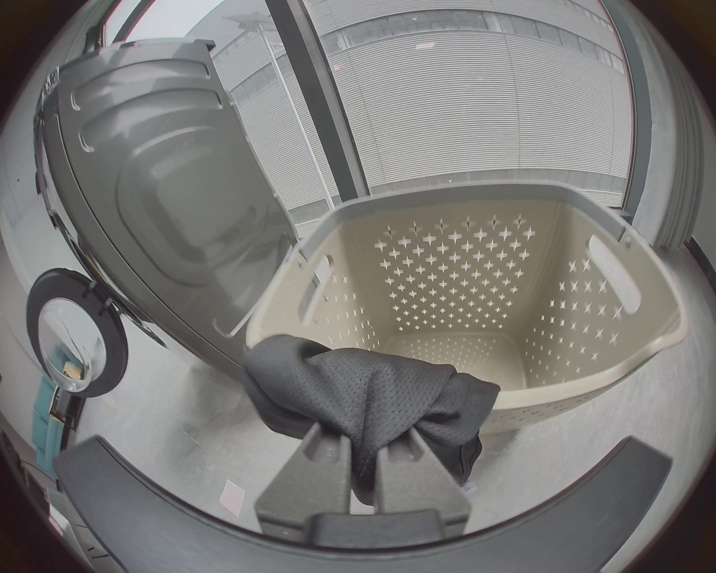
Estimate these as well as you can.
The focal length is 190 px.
Input: the depth at the spot at pixel (415,322)? (Unit: cm) Answer in JSON.
Output: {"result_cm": 44.1}
Input: Kindly provide the distance between the spot at pixel (200,384) and the spot at pixel (385,160). (Unit: cm) Answer in JSON.
Output: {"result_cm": 110.5}
Input: Along the viewing direction, how far away is the spot at pixel (238,267)? (Unit: cm) Answer in JSON.
Output: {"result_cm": 33.8}
Input: Quick sanity check: the spot at pixel (385,160) more than 53 centimetres out from the camera? Answer in JSON.
Output: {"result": true}
Input: the spot at pixel (235,360) further than 14 centimetres from cam
Answer in JSON.
Output: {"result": true}
Input: What's the camera depth reading for the spot at pixel (200,384)? (Unit: cm) Answer in JSON.
Output: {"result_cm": 55.0}
Input: How far is the spot at pixel (358,141) from the spot at pixel (238,267)? (Unit: cm) Answer in JSON.
Output: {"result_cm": 62.6}
